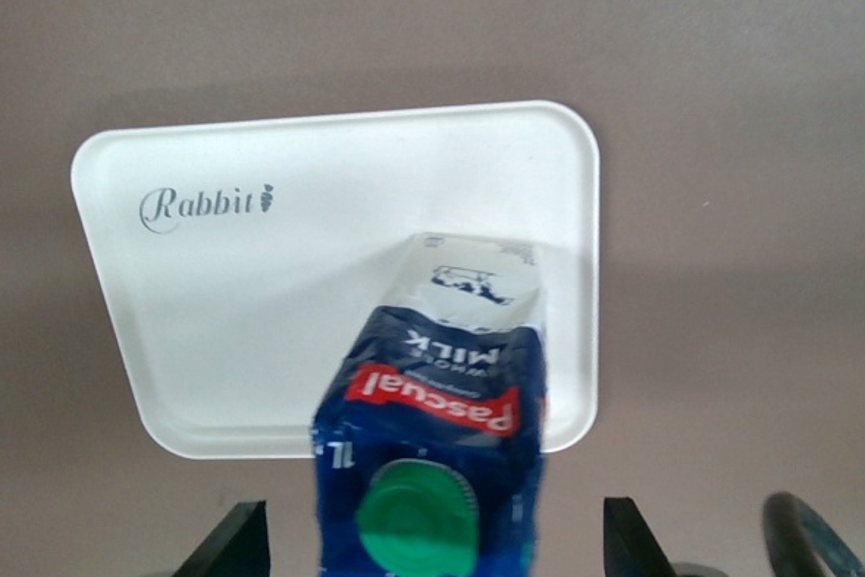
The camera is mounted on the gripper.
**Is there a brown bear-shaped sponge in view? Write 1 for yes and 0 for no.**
0

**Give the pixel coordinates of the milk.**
(428, 492)

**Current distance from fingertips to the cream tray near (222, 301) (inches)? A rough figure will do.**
10 inches

